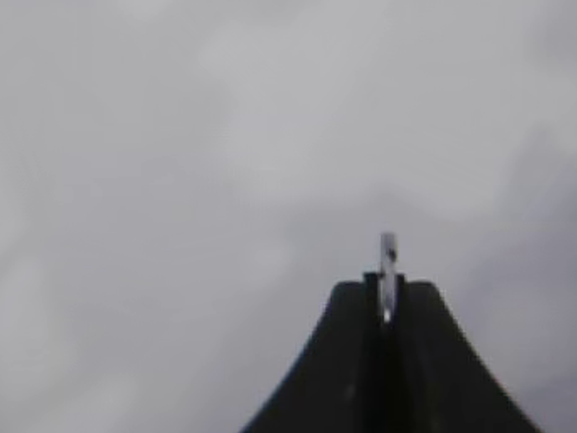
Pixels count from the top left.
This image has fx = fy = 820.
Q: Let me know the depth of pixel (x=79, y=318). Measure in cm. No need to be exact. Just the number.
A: 29
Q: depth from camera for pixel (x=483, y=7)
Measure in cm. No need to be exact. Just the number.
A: 30
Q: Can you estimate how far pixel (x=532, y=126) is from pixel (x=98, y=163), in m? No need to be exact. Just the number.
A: 0.17
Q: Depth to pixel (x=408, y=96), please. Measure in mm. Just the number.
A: 290
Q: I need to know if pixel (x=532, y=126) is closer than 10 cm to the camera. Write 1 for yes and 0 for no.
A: 0
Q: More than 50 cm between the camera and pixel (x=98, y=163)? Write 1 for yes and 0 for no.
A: 0
